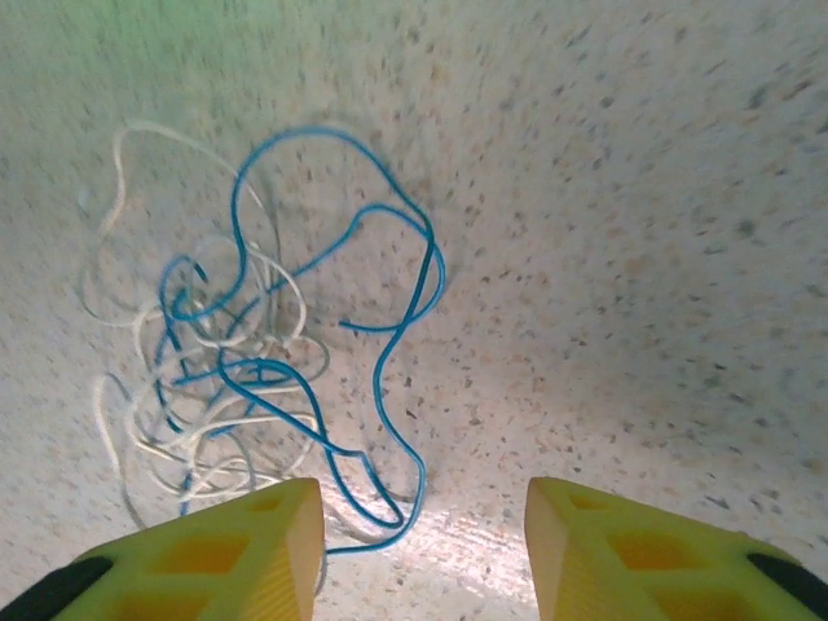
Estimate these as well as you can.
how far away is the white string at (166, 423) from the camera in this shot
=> The depth is 20.3 cm.
